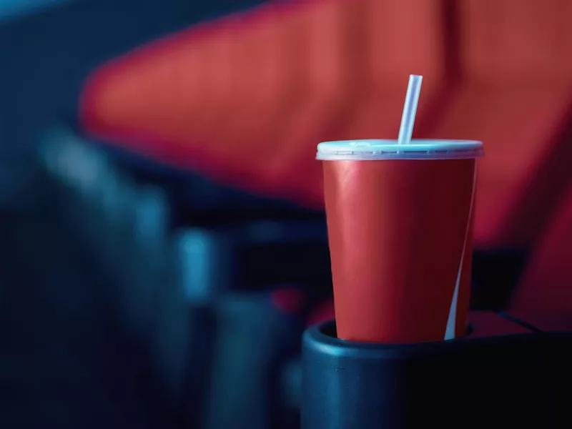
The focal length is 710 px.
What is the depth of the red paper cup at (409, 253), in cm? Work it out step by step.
Edge pixels: (395, 139), (395, 342)
Actual span ≈ 13.1 cm
Span in the image = 342 − 139 = 203 px
Distance = focal length × actual span ÷ span in the image = 710 × 13.1 ÷ 203 = 45.8 cm
